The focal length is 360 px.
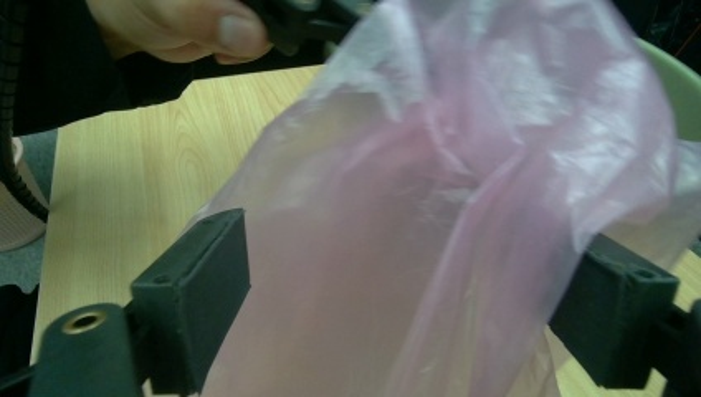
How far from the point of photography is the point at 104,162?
38.4cm

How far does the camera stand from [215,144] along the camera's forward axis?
42.0cm

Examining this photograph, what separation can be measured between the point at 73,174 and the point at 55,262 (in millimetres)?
109

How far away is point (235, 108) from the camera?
47.0 cm

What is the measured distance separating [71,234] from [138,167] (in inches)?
3.65

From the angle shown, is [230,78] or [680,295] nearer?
[680,295]

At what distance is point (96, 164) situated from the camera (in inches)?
15.03

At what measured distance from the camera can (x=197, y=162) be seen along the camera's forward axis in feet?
1.30

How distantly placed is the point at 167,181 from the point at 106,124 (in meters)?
0.13

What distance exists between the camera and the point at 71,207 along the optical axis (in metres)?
0.34

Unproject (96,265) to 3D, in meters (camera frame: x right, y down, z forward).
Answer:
(-0.216, 0.057, 0.304)

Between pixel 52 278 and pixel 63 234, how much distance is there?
47 mm

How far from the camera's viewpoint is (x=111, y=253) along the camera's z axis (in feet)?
1.03

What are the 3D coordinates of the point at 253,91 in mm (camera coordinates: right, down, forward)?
(-133, -148, 498)

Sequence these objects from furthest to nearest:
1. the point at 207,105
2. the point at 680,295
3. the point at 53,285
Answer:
the point at 207,105 > the point at 680,295 > the point at 53,285

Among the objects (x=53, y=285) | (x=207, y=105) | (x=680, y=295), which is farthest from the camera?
(x=207, y=105)

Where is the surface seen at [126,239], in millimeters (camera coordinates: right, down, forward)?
(-202, 37, 324)

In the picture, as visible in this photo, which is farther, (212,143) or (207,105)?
(207,105)

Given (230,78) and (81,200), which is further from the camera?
(230,78)

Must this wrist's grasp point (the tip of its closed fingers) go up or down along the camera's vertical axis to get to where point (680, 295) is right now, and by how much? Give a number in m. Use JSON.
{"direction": "down", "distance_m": 0.086}

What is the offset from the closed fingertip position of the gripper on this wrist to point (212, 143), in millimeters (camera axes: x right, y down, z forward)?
(-170, -72, 310)

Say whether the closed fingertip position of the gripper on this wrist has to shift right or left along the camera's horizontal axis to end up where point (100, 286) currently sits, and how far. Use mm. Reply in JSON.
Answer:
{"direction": "left", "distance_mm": 213}

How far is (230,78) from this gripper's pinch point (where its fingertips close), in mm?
477

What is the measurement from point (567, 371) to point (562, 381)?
1.0cm

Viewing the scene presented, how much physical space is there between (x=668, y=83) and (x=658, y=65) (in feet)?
0.05

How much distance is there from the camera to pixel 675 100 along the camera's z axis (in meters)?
0.21

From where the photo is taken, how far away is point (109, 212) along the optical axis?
341 mm
